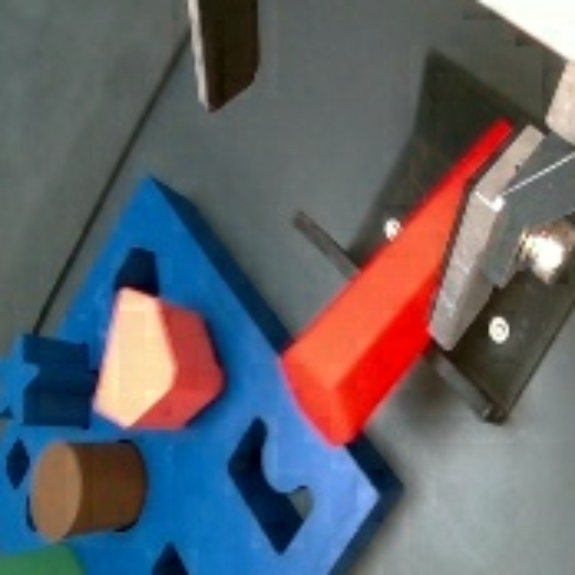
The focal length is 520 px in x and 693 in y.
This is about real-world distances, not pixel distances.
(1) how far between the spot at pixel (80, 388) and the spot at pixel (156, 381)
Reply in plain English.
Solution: About 10.5 cm apart.
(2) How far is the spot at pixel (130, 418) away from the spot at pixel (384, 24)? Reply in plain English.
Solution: It's about 24.9 cm.
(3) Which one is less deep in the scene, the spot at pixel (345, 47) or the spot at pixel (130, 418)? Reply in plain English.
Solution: The spot at pixel (130, 418), I think.
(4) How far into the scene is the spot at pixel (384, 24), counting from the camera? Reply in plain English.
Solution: It's about 34.8 cm away.
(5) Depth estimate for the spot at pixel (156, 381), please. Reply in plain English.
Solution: Estimated at 26.5 cm.
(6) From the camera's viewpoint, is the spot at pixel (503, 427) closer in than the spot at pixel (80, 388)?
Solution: Yep
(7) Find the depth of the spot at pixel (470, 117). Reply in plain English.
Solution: Somewhere near 28.4 cm.
